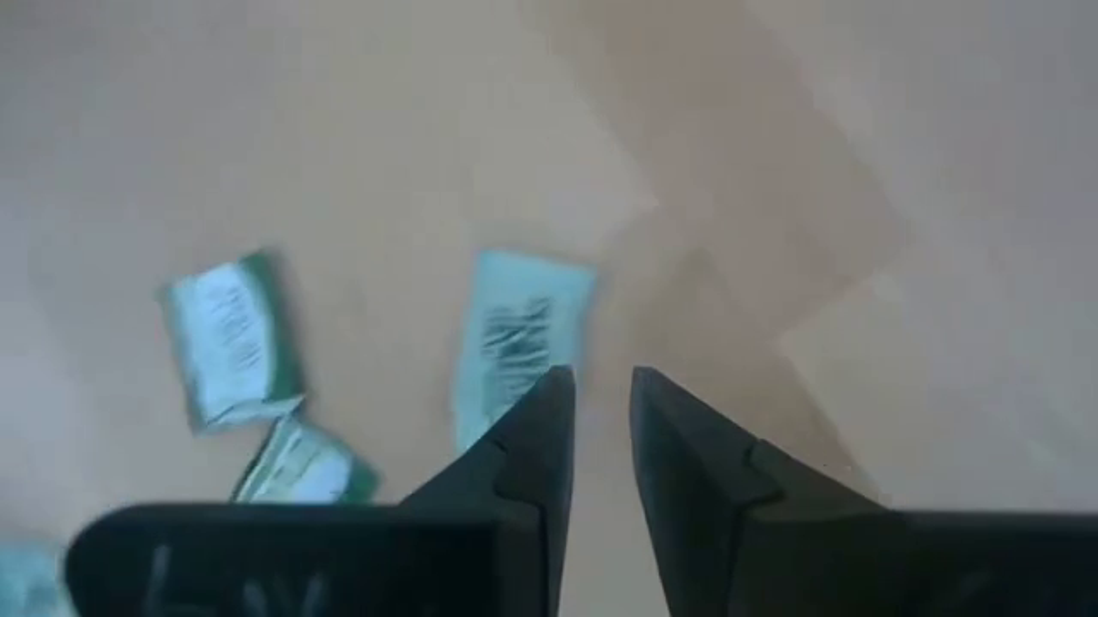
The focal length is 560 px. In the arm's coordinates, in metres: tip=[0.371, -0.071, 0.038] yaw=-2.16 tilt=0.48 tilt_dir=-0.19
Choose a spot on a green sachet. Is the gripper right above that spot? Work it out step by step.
Green sachet: pixel (223, 302)
Where the gripper would land: (617, 385)
Offset right in the picture ≈ -0.124 m
Offset up in the picture ≈ 0.024 m
Picture right, in the arm's axes = (cos(yaw), sin(yaw)) = (cos(-2.16), sin(-2.16)) = (-0.556, -0.831)
Picture up, in the arm's axes = (-sin(yaw), cos(yaw)) = (0.831, -0.556)
Move = offset right × picture right + offset up × picture up = -0.124 × (-0.556, -0.831) + 0.024 × (0.831, -0.556) = (0.089, 0.090) m
New position = tip + move = (0.371, -0.071) + (0.089, 0.090) = (0.460, 0.019) m
Length of the move = √(0.089² + 0.090²) = 0.127 m
Lined up (within 0.02 m)? 0.127 ≥ 0.02, so no
